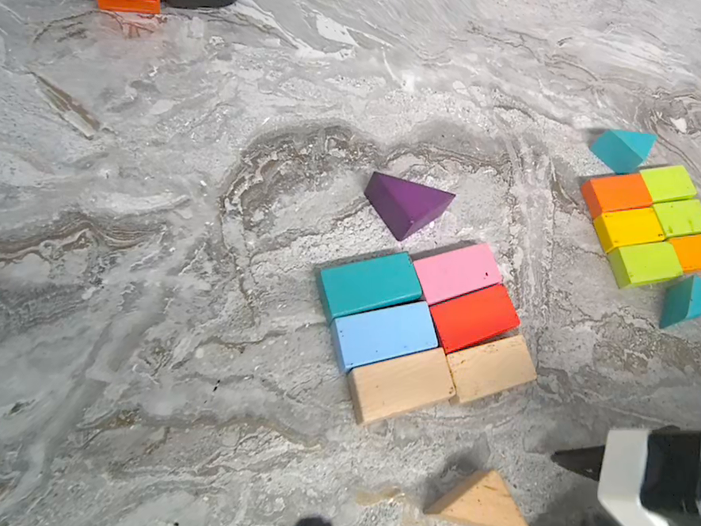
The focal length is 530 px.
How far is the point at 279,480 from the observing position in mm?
299

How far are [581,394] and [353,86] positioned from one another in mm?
270

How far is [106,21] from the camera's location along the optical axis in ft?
1.248

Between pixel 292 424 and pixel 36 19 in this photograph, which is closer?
pixel 292 424

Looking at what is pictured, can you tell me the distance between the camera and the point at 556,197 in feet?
1.346

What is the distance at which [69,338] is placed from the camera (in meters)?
0.306

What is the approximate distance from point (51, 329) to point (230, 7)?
0.237 metres

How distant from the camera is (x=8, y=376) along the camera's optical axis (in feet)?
0.969

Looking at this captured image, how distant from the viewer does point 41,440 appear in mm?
288

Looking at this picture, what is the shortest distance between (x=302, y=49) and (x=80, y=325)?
22.8cm

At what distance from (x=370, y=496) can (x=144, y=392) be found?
129mm

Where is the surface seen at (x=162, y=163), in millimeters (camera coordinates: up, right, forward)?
(57, -108, 353)

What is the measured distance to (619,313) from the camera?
38.3cm

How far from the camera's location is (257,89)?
15.21 inches

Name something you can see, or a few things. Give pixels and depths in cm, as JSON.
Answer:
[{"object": "green-orange candy", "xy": [651, 225], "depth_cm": 40.3}]

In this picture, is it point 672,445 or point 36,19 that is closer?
point 672,445

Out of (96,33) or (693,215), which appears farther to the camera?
(693,215)

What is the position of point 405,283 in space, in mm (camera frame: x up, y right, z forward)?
(-11, 38, 340)
